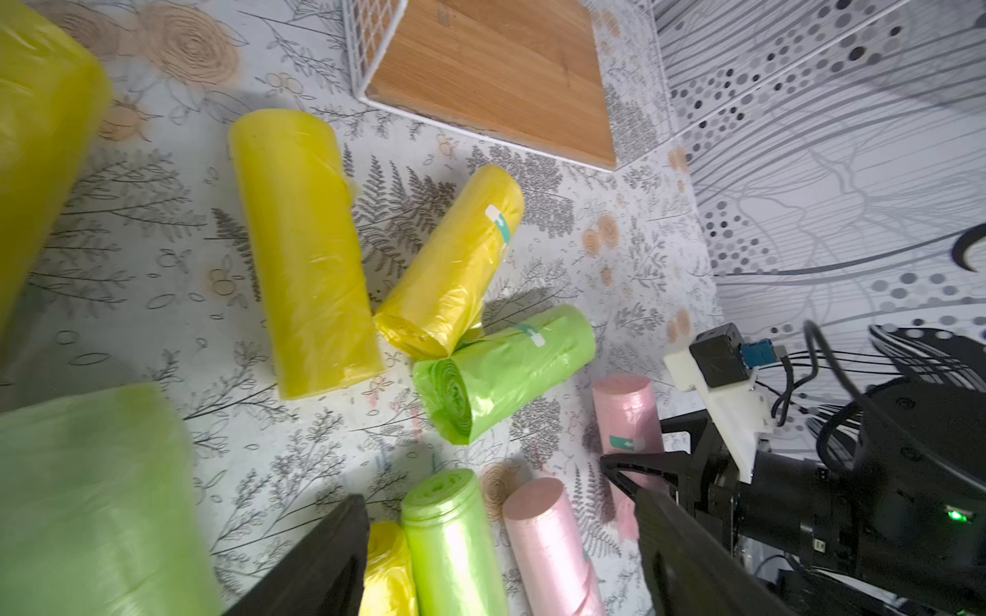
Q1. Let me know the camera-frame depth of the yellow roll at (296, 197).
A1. ~168 mm

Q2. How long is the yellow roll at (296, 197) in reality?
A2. ~130 mm

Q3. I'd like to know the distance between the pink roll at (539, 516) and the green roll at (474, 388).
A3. ~103 mm

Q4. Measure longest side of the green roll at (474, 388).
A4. ~140 mm

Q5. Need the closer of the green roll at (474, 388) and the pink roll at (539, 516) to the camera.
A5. The green roll

